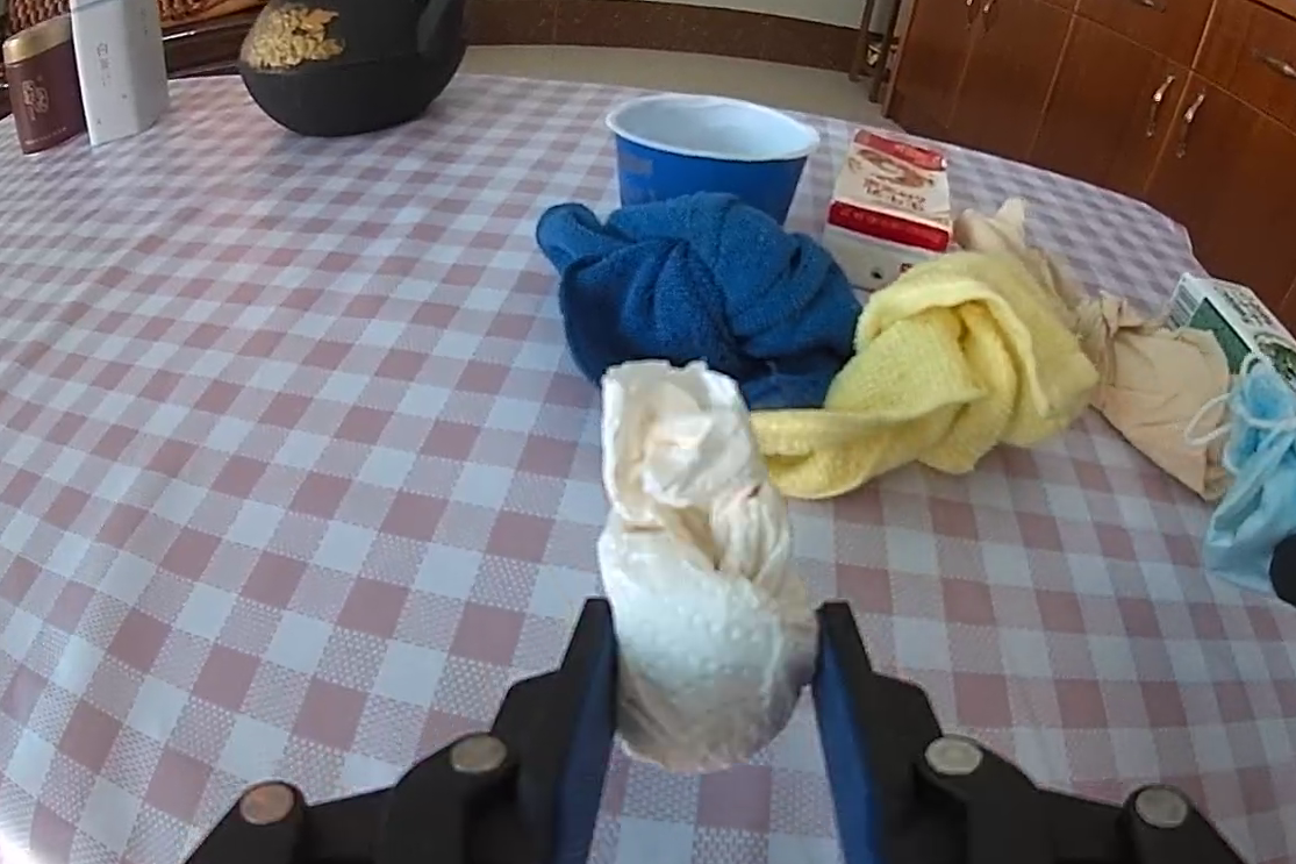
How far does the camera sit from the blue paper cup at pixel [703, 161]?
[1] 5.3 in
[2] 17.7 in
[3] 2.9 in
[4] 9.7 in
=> 4
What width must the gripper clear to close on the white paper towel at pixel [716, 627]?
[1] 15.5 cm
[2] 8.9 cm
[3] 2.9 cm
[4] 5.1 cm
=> 3
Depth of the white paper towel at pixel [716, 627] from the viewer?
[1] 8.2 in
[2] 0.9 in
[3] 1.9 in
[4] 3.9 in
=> 4
